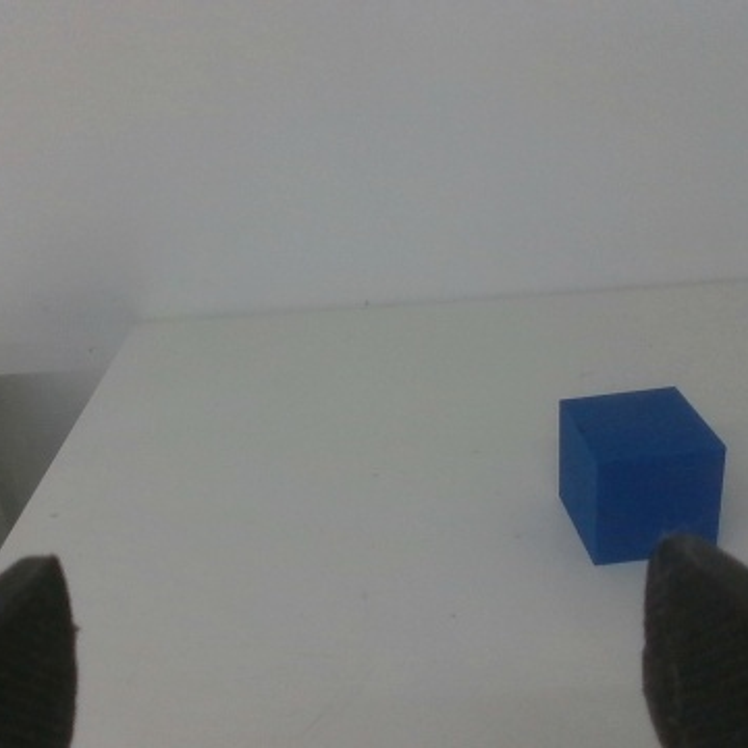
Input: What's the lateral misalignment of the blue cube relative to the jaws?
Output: 0.114 meters to the right.
